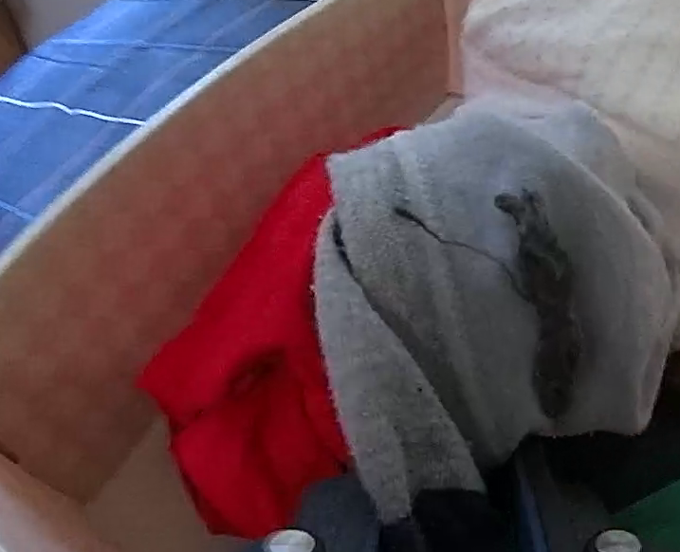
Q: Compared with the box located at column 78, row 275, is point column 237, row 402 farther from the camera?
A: no
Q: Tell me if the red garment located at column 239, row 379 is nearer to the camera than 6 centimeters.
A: no
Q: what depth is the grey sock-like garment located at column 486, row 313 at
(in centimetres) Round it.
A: 9 centimeters
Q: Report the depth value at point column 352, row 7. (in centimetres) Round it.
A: 21 centimeters
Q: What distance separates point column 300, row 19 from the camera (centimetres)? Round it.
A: 20 centimeters
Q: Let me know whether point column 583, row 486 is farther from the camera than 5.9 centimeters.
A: yes
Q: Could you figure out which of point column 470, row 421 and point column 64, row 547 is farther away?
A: point column 64, row 547
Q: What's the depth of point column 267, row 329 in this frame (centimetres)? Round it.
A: 12 centimeters
